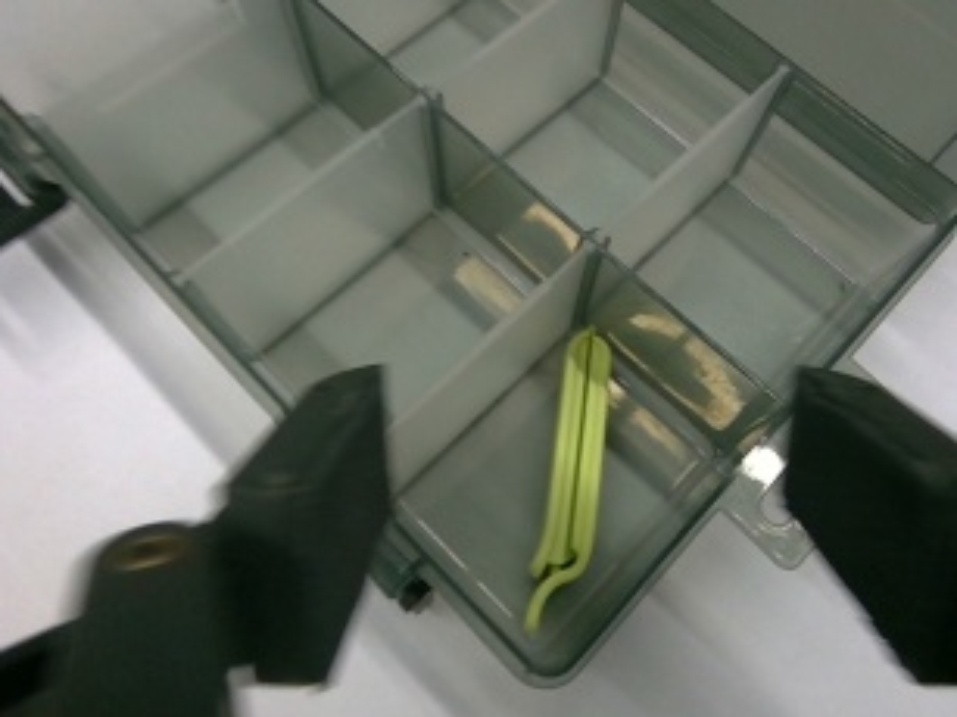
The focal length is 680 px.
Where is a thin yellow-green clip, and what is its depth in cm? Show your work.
Position in the image: (575, 469)
Edges: (556, 594), (598, 335)
Apparent size = √((598 - 556)² + (594 - 335)²) = 262 px
Physical size ≈ 6.1 cm
Depth = focal length × physical size / apparent size = 680 × 6.1 / 262 = 15.8 cm
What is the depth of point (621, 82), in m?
0.20
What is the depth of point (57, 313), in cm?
16.5
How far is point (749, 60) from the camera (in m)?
0.15
